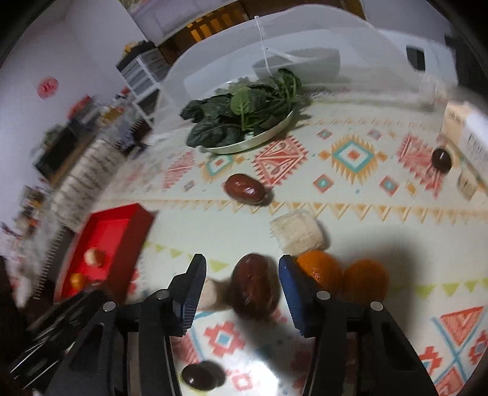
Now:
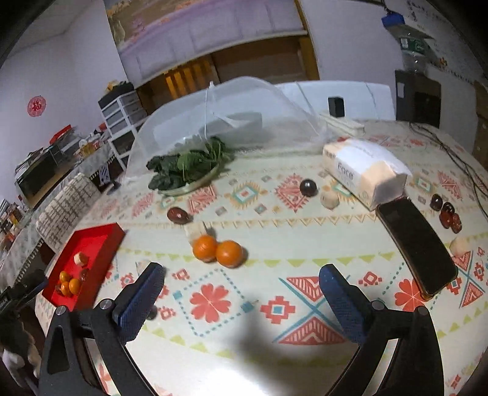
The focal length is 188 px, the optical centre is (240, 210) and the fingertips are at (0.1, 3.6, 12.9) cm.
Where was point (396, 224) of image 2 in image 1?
out of view
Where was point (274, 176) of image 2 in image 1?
[386, 133]
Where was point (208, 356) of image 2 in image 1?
out of view
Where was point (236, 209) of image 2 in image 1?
[349, 182]
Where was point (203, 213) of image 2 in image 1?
[290, 185]
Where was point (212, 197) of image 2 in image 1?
[298, 157]
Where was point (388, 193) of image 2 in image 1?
out of view
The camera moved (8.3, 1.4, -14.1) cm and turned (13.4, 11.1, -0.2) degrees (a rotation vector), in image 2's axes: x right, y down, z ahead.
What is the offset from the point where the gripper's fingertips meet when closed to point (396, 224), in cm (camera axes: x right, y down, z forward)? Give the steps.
Same point in image 1: out of view, so can't triangulate
Estimated depth ≈ 19.0 cm
Right of the camera ≈ 21.3 cm
Down from the camera ≈ 1.9 cm
From the fingertips = (right, down, depth) − fingertips = (21.3, 1.9, 19.0) − (0.1, 3.6, 12.9) = (21.2, -1.7, 6.1) cm
Is that point where the fingertips would close? no
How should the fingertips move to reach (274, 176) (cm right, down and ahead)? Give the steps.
Same point in image 1: (386, 133)
Lens distortion: too large to triangulate
Estimated depth ≈ 36.7 cm
Right of the camera ≈ 6.7 cm
Down from the camera ≈ -6.8 cm
From the fingertips = (right, down, depth) − fingertips = (6.7, -6.8, 36.7) − (0.1, 3.6, 12.9) = (6.6, -10.4, 23.8) cm
Is that point where the fingertips would close? no
